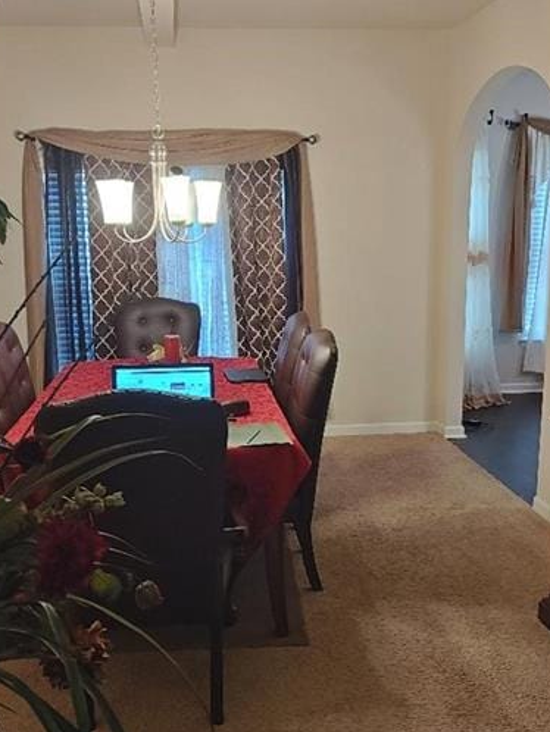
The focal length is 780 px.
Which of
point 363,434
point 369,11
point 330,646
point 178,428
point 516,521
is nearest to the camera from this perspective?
point 178,428

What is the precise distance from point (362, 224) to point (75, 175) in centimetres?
192

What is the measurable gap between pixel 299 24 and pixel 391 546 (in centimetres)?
328

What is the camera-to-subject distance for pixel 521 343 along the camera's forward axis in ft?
22.8

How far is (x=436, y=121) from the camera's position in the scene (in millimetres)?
5299

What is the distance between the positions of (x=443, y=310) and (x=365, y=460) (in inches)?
49.5

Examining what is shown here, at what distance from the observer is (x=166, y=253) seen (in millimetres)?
5226

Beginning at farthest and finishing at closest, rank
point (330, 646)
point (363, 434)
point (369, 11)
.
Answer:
point (363, 434) > point (369, 11) > point (330, 646)

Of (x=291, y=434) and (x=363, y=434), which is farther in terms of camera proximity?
(x=363, y=434)

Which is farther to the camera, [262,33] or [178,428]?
[262,33]

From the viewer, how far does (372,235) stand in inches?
212

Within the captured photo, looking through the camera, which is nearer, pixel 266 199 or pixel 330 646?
pixel 330 646

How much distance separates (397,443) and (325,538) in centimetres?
179

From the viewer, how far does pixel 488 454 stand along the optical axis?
507 cm

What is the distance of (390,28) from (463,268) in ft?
5.30

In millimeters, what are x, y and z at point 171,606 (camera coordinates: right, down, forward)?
(-309, 716, 2297)

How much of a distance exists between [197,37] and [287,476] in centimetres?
349

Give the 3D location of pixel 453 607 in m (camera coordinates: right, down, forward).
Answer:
(0.68, 0.93, 2.97)

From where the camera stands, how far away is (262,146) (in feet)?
16.8

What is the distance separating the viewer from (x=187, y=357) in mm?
4139

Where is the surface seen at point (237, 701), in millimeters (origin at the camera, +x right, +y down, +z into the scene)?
(-116, 1042, 2383)

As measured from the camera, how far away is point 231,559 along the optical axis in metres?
2.54

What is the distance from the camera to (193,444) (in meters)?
2.02
